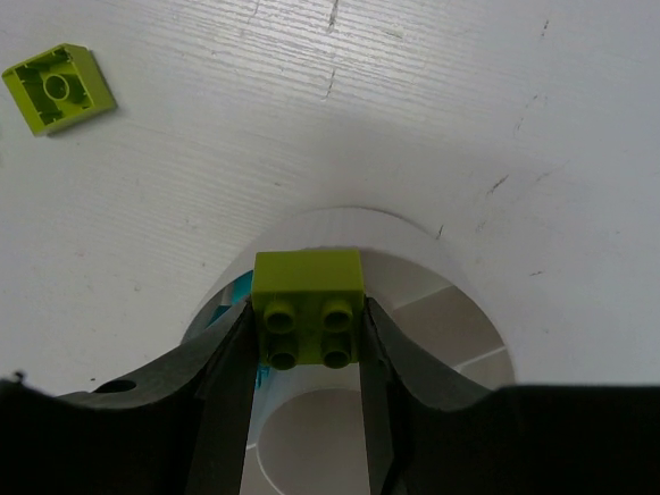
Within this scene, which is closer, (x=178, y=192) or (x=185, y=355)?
(x=185, y=355)

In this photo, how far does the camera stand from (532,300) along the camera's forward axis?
0.270m

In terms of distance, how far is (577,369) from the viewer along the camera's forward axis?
283mm

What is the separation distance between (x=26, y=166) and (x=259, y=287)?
0.212 metres

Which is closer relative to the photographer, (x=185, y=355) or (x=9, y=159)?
(x=185, y=355)

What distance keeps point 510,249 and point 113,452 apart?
24.8 centimetres

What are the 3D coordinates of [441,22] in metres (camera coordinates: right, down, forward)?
(0.056, -0.114, 0.225)

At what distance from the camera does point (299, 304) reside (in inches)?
5.07

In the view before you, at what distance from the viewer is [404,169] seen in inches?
9.78

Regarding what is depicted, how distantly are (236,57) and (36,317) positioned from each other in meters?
0.213

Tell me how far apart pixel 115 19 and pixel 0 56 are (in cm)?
6.8

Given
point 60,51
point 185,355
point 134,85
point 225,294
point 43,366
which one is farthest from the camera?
point 43,366

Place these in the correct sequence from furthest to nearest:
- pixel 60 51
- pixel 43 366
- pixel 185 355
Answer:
pixel 43 366 > pixel 60 51 > pixel 185 355

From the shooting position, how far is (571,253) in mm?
260

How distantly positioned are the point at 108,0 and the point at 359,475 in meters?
0.258

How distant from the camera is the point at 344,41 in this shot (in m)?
0.229

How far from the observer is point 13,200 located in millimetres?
265

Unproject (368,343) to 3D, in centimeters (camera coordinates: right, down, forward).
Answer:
(1.0, 2.5, 11.3)

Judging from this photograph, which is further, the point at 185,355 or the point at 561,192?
the point at 561,192

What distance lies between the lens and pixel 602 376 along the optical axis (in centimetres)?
28.4

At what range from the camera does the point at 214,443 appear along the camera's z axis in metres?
0.085

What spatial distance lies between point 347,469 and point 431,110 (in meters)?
0.180

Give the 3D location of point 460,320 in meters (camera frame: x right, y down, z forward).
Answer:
(0.054, 0.030, 0.183)
